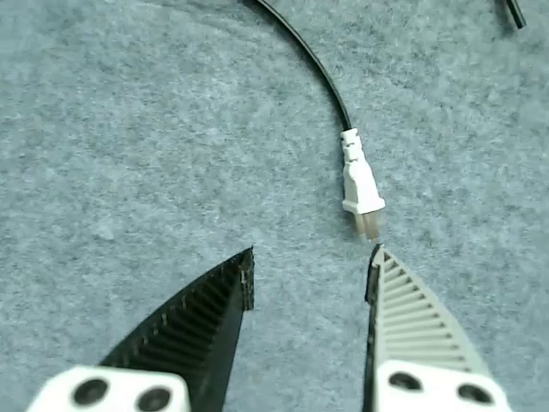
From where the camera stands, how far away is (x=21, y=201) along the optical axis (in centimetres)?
20.4

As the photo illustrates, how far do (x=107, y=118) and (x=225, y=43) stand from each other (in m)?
0.07

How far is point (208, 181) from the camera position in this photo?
0.20 m

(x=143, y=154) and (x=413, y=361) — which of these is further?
(x=143, y=154)

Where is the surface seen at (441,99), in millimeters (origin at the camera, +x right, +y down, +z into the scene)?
(78, -50, 182)

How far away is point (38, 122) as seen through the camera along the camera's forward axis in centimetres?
19.2

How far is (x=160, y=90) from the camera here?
18.5cm

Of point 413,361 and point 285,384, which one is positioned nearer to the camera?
point 413,361

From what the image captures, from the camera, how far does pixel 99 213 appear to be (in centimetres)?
20.5

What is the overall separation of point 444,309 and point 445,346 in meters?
0.01

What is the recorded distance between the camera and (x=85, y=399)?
0.07m

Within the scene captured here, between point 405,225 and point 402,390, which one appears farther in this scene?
point 405,225

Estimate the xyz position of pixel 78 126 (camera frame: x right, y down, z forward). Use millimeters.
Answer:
(-97, -39, 192)

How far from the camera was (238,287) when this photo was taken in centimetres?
12.0

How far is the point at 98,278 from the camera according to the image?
217 millimetres

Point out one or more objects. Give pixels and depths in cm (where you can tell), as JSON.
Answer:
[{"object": "loose plug", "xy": [361, 184], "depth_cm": 17.9}, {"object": "limp cord", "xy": [301, 44]}]

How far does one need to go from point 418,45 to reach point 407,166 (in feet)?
0.18

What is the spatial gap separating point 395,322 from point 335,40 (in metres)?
0.13
